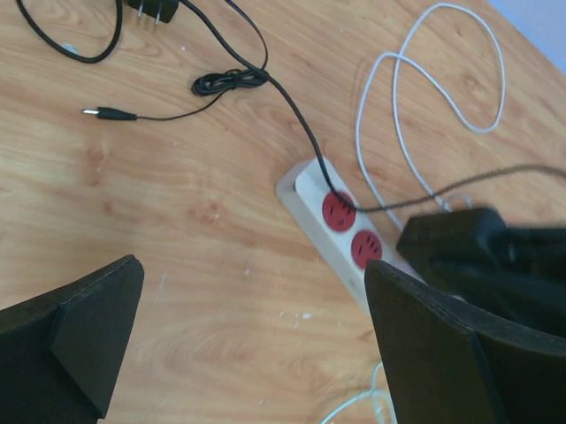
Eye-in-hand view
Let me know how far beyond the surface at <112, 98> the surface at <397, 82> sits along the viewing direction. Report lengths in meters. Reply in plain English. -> The extra depth of the surface at <397, 82> over the surface at <112, 98> is 0.182 m.
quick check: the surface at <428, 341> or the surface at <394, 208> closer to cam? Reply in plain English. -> Of the two, the surface at <428, 341> and the surface at <394, 208>, the one nearest the camera is the surface at <428, 341>.
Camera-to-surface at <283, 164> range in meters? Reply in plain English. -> Looking through the camera, the surface at <283, 164> is about 0.337 m away.
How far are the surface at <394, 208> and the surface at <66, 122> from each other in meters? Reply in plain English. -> The surface at <66, 122> lies at a distance from the surface at <394, 208> of about 0.316 m.
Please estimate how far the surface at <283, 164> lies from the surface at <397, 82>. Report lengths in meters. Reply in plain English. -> The distance separating the surface at <283, 164> and the surface at <397, 82> is roughly 0.196 m.
